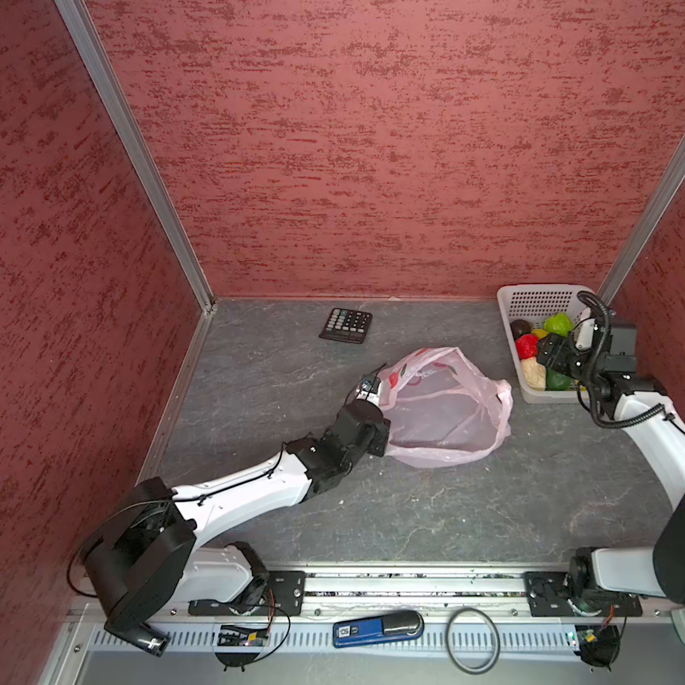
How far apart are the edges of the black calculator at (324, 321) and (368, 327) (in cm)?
12.6
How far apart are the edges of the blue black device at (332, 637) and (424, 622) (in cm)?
15.5
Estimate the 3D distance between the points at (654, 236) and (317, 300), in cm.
92.4
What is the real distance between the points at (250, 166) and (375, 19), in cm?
40.4
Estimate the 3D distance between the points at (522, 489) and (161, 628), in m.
0.725
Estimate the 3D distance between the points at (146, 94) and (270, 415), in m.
0.726
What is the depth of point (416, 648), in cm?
71.1
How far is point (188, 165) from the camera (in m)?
0.949
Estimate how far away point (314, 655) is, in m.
0.694
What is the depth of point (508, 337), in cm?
102.3
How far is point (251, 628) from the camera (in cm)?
73.7
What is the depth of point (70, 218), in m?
0.735
